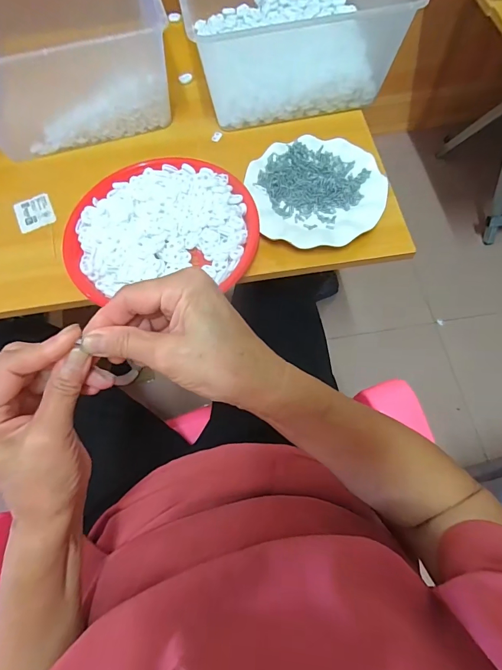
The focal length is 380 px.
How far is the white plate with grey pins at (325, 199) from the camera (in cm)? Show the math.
Edge pixels: (243, 184), (388, 184)
Actual size ≈ 19.3 cm
Apparent size = 388 - 243 = 145 px
Depth = focal length · actual size / apparent size = 380 · 19.3 / 145 = 50.6 cm
